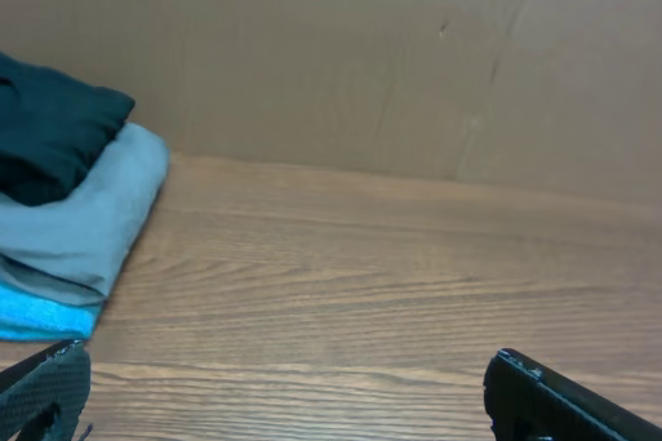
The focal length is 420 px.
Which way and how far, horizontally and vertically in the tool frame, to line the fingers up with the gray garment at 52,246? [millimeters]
166 millimeters left, 75 millimeters down.
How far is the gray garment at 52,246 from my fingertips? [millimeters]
256 millimeters.
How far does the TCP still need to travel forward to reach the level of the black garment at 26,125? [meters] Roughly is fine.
0.27 meters.
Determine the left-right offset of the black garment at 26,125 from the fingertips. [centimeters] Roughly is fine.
22 centimeters left.
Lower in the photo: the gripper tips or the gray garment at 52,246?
The gripper tips.
